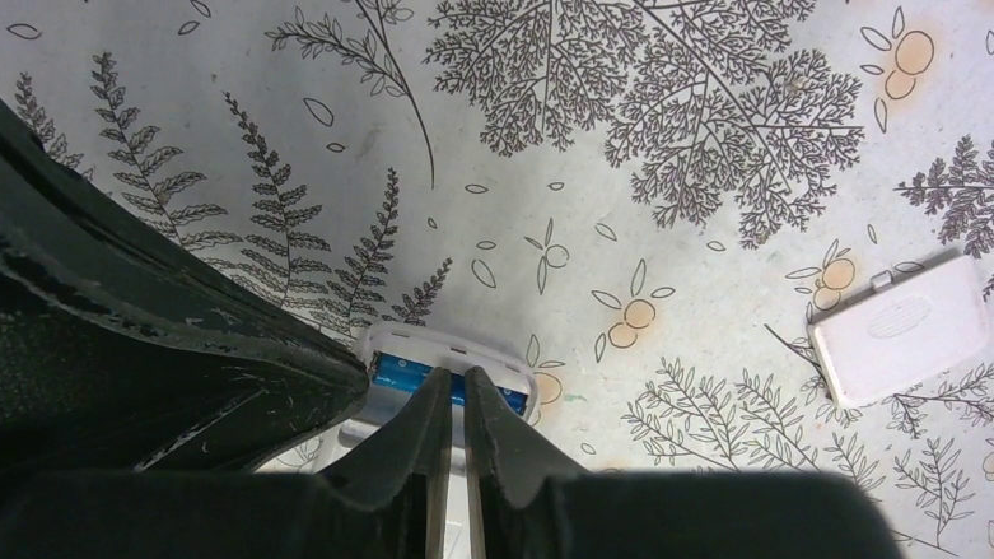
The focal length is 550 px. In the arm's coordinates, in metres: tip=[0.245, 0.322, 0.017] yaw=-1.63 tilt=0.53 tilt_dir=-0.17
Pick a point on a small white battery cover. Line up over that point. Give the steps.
Small white battery cover: at (913, 330)
Spot straight below the gripper: (455, 371)
Offset right in the image: about 0.139 m
Offset up in the image: about 0.006 m
Image right, in the arm's axes = (cos(yaw), sin(yaw)) = (cos(-1.63), sin(-1.63)) = (-0.059, -0.998)
Image up, in the arm's axes = (-sin(yaw), cos(yaw)) = (0.998, -0.059)
Move = offset right * image right + offset up * image up = 0.139 * (-0.059, -0.998) + 0.006 * (0.998, -0.059) = (-0.002, -0.139) m
Goal = tip + move = (0.245, 0.322) + (-0.002, -0.139) = (0.243, 0.183) m
Distance to move = sqrt((-0.002)^2 + (-0.139)^2) = 0.139 m
Lined up to begin with (within 0.02 m)? 0.139 >= 0.02, so no
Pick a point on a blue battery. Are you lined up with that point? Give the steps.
Blue battery: at (400, 375)
Spot straight below the gripper: (455, 371)
Offset right in the image: about -0.015 m
Offset up in the image: about 0.002 m
Image right, in the arm's axes = (cos(yaw), sin(yaw)) = (cos(-1.63), sin(-1.63)) = (-0.059, -0.998)
Image up, in the arm's axes = (-sin(yaw), cos(yaw)) = (0.998, -0.059)
Move = offset right * image right + offset up * image up = -0.015 * (-0.059, -0.998) + 0.002 * (0.998, -0.059) = (0.003, 0.015) m
Goal = tip + move = (0.245, 0.322) + (0.003, 0.015) = (0.248, 0.337) m
Distance to move = sqrt(0.003^2 + 0.015^2) = 0.015 m
Lined up (within 0.02 m)? 0.015 < 0.02, so yes
